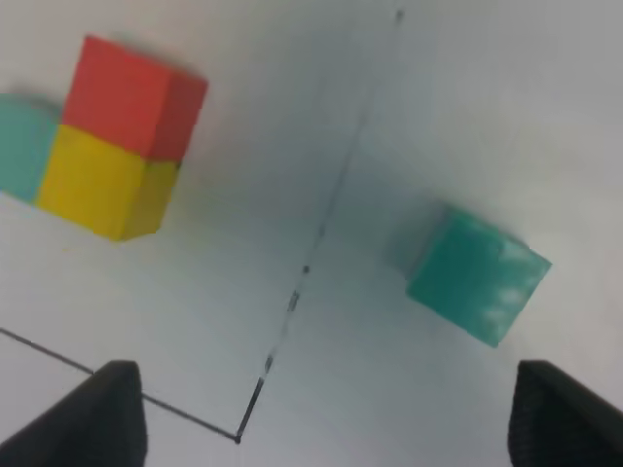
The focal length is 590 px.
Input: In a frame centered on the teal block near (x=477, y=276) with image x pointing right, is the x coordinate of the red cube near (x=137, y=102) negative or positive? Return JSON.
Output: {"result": "negative"}
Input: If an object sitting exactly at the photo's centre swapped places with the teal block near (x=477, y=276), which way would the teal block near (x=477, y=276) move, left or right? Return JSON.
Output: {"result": "left"}
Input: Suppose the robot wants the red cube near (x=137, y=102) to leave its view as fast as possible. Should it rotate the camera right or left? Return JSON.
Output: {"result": "right"}
